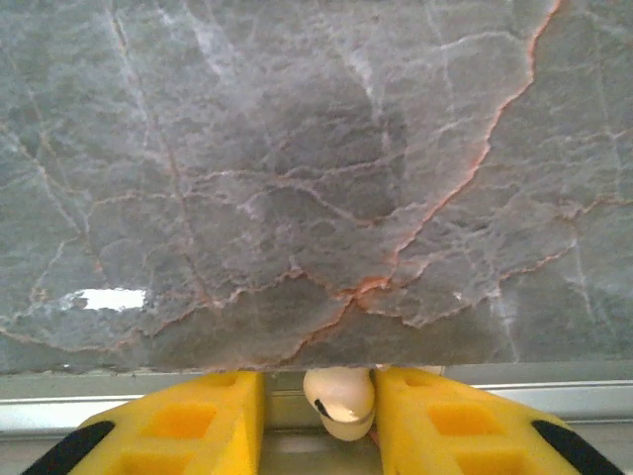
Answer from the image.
Q1. camera to the surface at (132, 432) distance pls
Give it in centimeters.
A1. About 6.1 cm

Q2. camera to the surface at (275, 278) distance pls
Give it in centimeters.
A2. About 7.1 cm

Q3. camera to the surface at (24, 332) distance pls
Give it in centimeters.
A3. About 7.3 cm

Q4. camera to the surface at (550, 273) distance pls
Give it in centimeters.
A4. About 7.1 cm

